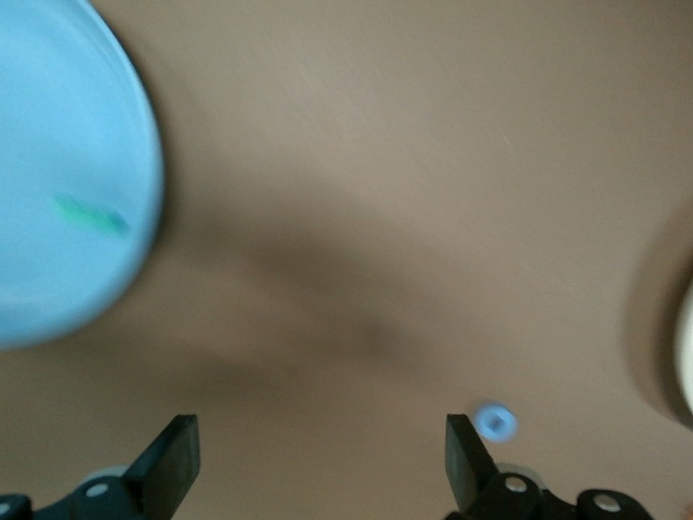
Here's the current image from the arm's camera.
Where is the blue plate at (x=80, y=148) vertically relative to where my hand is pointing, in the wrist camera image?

I'd say 11.8 cm up.

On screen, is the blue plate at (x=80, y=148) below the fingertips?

No.

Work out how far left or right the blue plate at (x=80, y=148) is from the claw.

That's 13.2 cm left.

